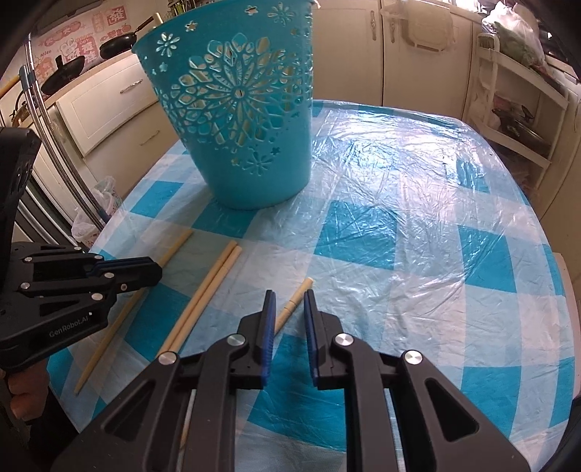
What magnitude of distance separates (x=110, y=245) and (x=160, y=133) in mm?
1154

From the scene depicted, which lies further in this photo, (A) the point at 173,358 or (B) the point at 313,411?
(B) the point at 313,411

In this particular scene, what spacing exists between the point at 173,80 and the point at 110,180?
93.9 centimetres

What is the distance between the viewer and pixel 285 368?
0.11m

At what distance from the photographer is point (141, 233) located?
18.8 centimetres

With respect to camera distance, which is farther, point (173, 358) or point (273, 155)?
point (273, 155)

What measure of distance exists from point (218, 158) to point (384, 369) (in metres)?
0.15

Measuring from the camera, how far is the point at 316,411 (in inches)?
3.48

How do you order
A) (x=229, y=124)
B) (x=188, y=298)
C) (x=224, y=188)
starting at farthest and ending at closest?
(x=224, y=188) → (x=188, y=298) → (x=229, y=124)

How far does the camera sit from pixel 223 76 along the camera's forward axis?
91 mm

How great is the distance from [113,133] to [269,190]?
110.0 cm

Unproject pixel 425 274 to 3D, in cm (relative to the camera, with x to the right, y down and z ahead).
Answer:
(8.8, 2.0, 12.6)

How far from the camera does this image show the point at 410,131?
0.23 m

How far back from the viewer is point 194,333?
4.87 inches

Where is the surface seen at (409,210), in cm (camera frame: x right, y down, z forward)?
(9.6, -2.7, 16.1)

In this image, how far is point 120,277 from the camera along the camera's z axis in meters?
0.11

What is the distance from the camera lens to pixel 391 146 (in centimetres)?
21.7
